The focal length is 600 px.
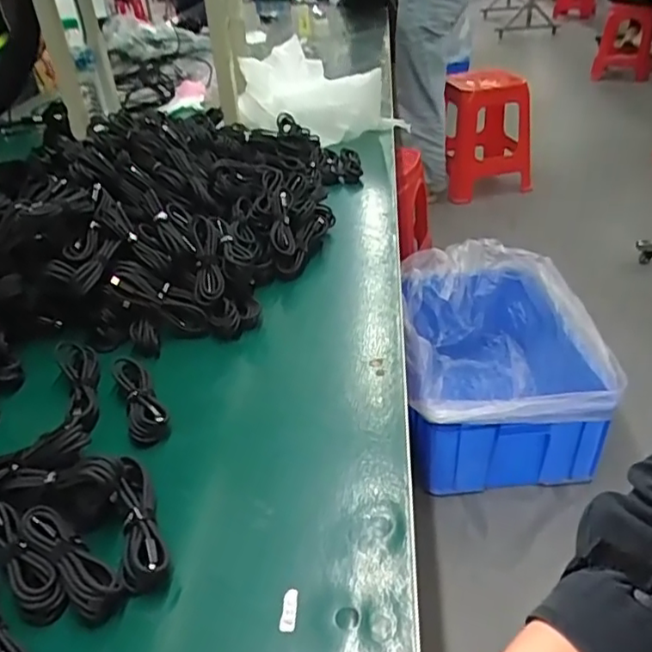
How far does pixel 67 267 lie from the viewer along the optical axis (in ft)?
2.075

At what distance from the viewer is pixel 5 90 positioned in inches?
53.60

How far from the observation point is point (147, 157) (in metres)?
0.779

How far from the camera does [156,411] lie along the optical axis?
1.812 feet

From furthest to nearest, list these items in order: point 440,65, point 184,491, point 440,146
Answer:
point 440,146 → point 440,65 → point 184,491

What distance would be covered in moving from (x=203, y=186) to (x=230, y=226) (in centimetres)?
7.7

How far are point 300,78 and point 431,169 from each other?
54.35 inches

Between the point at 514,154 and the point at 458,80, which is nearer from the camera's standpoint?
the point at 458,80

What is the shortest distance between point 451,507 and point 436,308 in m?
0.585

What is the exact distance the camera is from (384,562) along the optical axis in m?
0.427

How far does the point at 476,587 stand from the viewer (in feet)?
4.054

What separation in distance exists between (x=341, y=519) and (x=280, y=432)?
11.4 cm

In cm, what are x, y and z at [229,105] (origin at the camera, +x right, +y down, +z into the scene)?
(-19.6, -44.6, 121.3)

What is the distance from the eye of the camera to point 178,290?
0.686m

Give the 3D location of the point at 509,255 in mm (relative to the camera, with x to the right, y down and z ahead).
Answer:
(508, -194, 1660)

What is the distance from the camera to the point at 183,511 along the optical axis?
0.480 m

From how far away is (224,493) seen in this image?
495 mm

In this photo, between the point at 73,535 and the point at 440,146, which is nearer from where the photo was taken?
the point at 73,535

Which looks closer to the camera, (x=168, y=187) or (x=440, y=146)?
(x=168, y=187)

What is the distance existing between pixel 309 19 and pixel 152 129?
1093 mm

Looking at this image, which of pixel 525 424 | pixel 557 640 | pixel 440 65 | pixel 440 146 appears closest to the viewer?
pixel 557 640

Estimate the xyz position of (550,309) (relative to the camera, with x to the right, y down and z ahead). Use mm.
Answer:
(582, -43, 1552)

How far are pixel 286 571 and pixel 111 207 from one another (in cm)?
46.6
